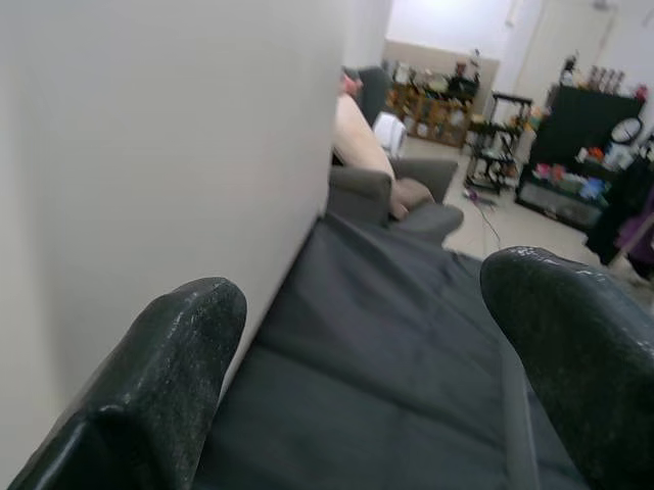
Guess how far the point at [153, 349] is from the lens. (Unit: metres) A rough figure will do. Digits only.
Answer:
0.07
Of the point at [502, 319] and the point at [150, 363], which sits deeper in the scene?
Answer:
point at [502, 319]
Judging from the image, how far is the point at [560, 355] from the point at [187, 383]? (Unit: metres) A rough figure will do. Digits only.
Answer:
0.07
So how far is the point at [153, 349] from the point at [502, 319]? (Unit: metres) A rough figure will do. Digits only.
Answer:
0.07
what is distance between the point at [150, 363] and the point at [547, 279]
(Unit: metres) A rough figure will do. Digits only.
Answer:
0.07
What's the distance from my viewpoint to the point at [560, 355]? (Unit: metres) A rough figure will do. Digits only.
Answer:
0.07
